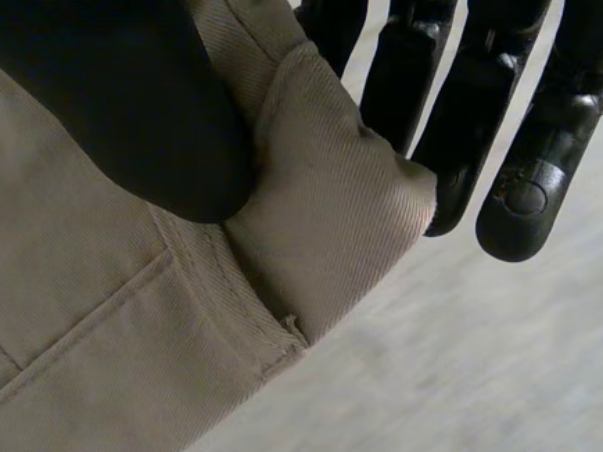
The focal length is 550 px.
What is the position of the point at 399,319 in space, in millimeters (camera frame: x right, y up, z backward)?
(106, -100, -577)

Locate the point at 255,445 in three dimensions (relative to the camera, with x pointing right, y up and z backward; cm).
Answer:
(-4.2, -20.5, -50.7)

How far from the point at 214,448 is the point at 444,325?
0.269 m

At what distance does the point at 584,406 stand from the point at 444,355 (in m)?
0.185

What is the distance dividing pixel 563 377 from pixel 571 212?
21.0 centimetres

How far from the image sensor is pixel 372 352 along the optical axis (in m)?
0.559

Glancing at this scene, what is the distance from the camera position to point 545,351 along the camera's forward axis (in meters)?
0.605

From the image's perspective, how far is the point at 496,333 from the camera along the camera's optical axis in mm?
597

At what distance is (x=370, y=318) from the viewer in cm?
57.0

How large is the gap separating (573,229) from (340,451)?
0.399 meters

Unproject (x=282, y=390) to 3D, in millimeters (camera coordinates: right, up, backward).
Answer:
(-18, -160, -528)

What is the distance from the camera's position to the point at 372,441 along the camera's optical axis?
1.743ft

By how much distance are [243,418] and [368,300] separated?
0.173 meters

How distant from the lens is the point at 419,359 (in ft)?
1.863

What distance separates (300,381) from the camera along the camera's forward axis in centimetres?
53.4

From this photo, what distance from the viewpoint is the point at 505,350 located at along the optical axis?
1.946ft

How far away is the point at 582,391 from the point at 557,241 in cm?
18.0

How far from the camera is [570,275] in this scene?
64.3cm
